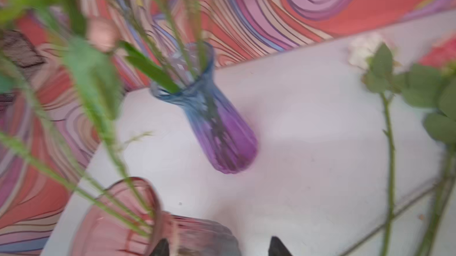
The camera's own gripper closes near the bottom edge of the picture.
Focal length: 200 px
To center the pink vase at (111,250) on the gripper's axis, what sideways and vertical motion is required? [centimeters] Left 10.2 centimeters and down 9.5 centimeters
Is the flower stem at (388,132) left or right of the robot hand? Right
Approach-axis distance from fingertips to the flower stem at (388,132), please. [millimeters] 219 millimeters
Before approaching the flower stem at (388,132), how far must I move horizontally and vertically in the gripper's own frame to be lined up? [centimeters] Right 28.3 centimeters and down 4.7 centimeters
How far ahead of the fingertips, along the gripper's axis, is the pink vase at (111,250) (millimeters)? 66 millimeters
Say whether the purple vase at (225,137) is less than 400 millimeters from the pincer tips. Yes
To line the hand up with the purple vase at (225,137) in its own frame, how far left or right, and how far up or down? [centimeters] Right 2.0 centimeters and down 5.7 centimeters
